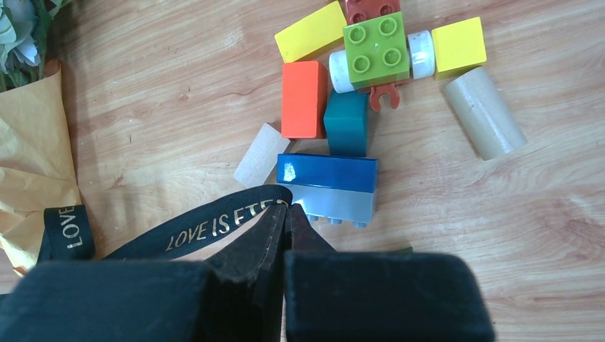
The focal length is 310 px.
Point [448, 92] lies at roughly 182 mm from the camera.
Of point [583, 236] and point [210, 143], the more distant from the viewpoint is point [210, 143].
Seen from the camera, point [210, 74] lies at a depth of 252 mm.
The Euclidean distance from point [154, 133] to point [448, 92] measures 239 mm.
The segment joining point [194, 73] and point [210, 143] has a length of 61 mm.
The distance from the camera to point [194, 73] is 257 mm.
The depth of point [304, 60] is 217 mm.
The range from the camera to point [154, 133] is 275 mm.
